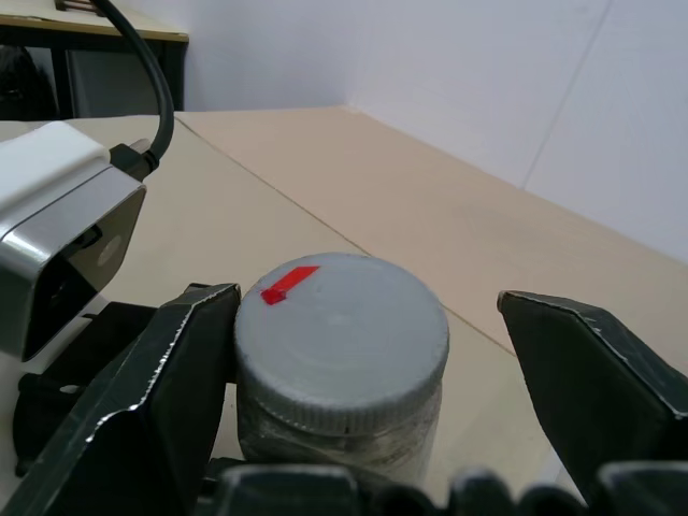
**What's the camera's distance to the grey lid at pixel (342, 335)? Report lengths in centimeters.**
about 7.9 centimeters

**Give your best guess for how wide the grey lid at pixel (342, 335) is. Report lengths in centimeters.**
about 4.2 centimeters

